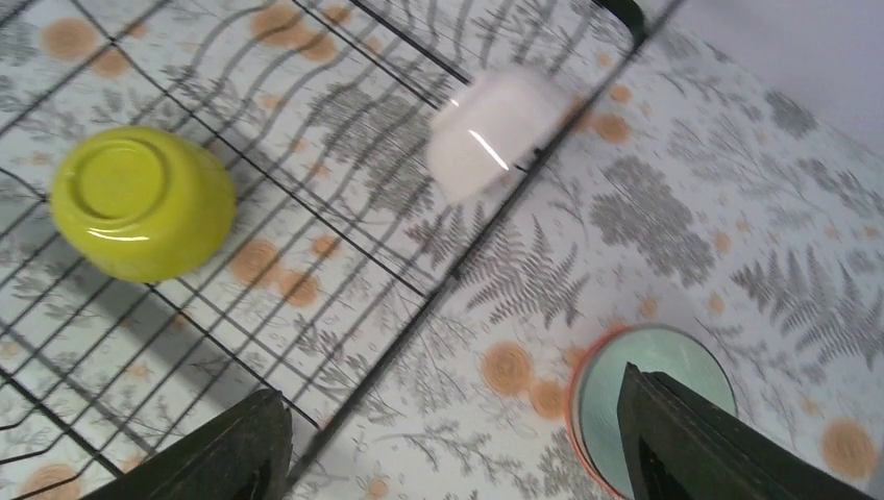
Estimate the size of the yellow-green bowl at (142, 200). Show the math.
True size ~ 10.4 cm
Edges: (107, 273), (176, 135)
Apparent size = sqrt((176 - 107)**2 + (273 - 135)**2) = 154 px
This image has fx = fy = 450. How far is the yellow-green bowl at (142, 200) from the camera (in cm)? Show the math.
Distance from the camera = focal length * true size / apparent size = 450 * 10.4 / 154 = 30.4 cm
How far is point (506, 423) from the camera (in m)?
0.343
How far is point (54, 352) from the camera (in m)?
0.323
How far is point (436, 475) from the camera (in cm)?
33.0
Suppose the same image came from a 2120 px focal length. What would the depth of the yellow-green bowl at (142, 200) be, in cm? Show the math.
Distance from the camera = focal length * true size / apparent size = 2120 * 10.4 / 154 = 143.2 cm
